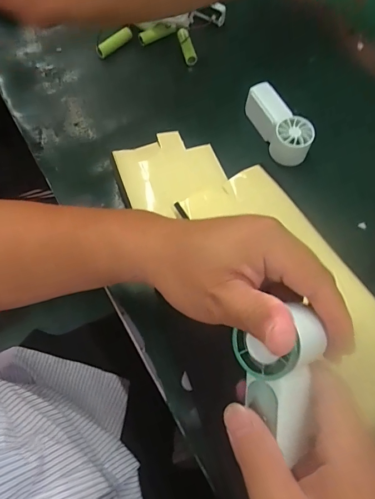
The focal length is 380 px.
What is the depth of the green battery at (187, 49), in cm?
46.9
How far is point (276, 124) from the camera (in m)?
0.391
